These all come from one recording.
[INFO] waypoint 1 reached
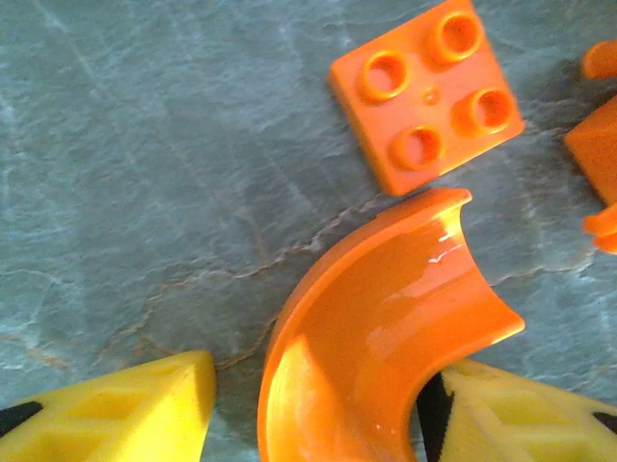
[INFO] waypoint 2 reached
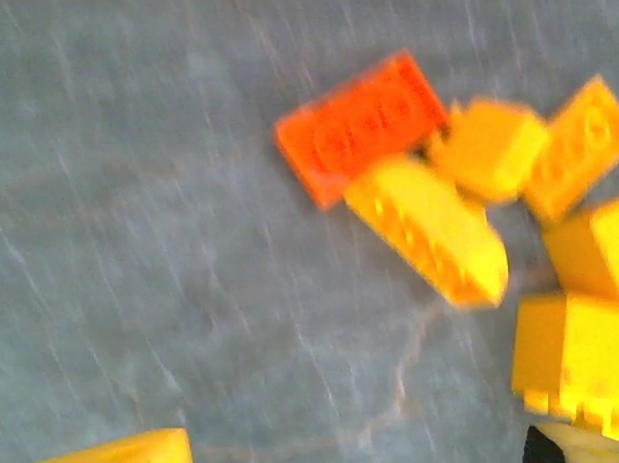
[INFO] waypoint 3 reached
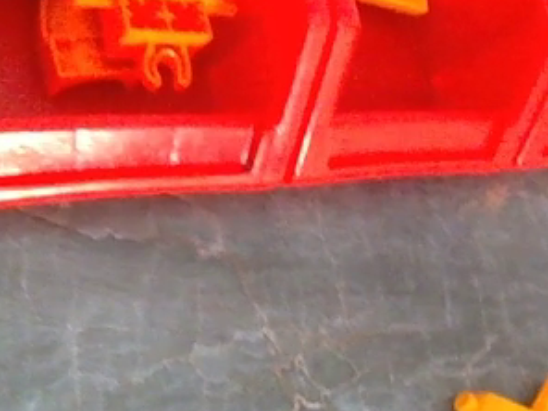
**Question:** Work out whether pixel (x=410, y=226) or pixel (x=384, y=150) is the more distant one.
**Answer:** pixel (x=410, y=226)

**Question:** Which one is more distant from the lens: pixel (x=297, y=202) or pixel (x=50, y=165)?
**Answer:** pixel (x=297, y=202)

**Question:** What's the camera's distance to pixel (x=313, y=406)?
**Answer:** 283 mm

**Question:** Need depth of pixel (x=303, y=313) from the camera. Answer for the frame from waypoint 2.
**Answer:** 197 mm

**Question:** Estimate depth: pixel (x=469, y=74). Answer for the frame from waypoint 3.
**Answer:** 330 mm

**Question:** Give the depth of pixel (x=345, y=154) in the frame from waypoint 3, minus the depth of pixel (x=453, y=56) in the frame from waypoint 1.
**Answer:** 202 mm

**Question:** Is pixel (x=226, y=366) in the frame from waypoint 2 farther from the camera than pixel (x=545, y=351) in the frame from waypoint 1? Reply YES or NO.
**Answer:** YES

